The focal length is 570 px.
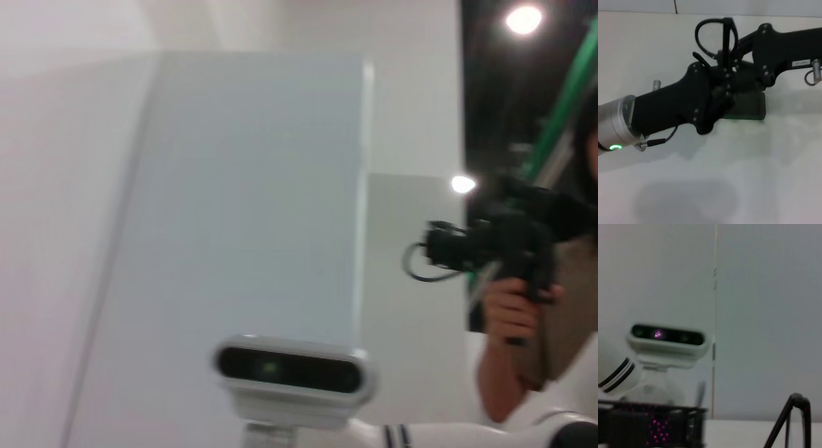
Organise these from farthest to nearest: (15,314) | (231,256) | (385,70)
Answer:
(385,70), (231,256), (15,314)

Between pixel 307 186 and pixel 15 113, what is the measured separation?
16.67 inches

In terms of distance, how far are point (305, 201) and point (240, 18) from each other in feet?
3.158

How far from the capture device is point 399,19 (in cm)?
241.1

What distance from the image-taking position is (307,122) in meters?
0.951

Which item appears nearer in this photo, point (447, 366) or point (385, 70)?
point (447, 366)

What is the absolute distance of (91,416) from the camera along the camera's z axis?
0.759 m

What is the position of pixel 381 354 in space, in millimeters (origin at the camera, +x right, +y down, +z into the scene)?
(273, 394, 1755)

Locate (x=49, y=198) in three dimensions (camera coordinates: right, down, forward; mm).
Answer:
(-299, -35, 705)

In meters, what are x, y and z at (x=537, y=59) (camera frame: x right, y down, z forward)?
(1.751, -1.199, 4.130)

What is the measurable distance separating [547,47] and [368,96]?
11.740ft

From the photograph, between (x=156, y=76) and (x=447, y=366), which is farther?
(x=447, y=366)

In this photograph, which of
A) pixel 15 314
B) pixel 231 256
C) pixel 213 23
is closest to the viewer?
pixel 15 314

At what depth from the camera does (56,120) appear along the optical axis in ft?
2.350

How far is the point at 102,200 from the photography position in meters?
0.836

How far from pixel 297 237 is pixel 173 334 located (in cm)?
22.6

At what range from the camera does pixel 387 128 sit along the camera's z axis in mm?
2163

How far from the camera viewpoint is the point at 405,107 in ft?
7.232

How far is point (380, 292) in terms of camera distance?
186.1 centimetres

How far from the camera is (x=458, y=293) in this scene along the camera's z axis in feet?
6.077

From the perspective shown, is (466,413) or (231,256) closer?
(231,256)

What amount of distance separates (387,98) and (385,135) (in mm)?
177

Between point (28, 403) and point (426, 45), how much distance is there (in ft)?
6.897
